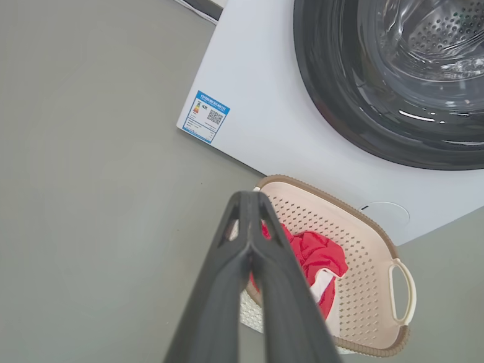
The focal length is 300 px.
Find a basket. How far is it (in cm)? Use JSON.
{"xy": [372, 335], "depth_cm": 51.0}
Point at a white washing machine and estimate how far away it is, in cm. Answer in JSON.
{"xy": [424, 67], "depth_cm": 50.4}
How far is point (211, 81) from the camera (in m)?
0.60
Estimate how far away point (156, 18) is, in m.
0.97
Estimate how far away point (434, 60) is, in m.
0.50
